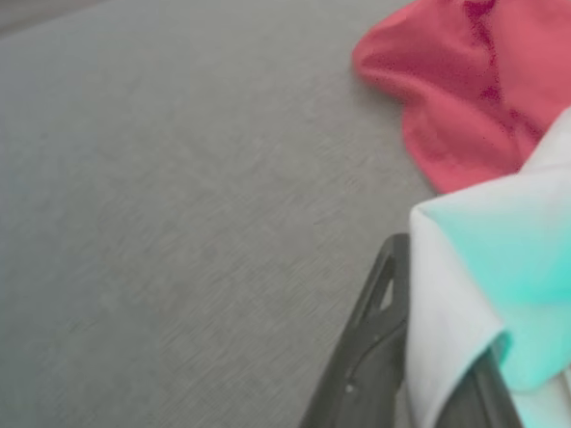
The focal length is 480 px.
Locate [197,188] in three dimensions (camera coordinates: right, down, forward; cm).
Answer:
(-3.9, -1.2, 23.6)

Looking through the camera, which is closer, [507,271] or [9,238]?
[507,271]

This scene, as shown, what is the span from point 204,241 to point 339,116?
94mm

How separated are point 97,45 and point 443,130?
10.83 inches

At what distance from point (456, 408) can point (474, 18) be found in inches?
8.77

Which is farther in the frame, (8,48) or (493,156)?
(8,48)

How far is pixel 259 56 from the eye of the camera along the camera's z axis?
0.310 metres

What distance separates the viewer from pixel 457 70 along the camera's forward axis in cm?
21.9

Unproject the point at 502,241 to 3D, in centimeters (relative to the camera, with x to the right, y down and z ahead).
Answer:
(4.3, 0.6, 8.8)

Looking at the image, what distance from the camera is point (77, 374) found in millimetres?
191

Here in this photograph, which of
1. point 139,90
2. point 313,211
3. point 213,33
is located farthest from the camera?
point 213,33

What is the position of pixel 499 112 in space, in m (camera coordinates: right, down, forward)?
(0.097, -0.047, 0.203)

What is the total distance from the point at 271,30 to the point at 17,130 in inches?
6.41

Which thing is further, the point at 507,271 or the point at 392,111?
the point at 392,111

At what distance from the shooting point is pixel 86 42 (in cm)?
38.3

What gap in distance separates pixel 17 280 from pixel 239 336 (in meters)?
0.112

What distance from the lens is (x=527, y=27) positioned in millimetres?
199

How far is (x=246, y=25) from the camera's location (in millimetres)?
351

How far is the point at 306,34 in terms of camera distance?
1.058 feet

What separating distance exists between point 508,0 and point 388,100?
7.7cm

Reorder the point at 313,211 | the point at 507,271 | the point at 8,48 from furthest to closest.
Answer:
the point at 8,48 → the point at 313,211 → the point at 507,271

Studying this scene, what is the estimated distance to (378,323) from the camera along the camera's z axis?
0.077 metres

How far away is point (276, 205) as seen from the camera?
0.214 metres
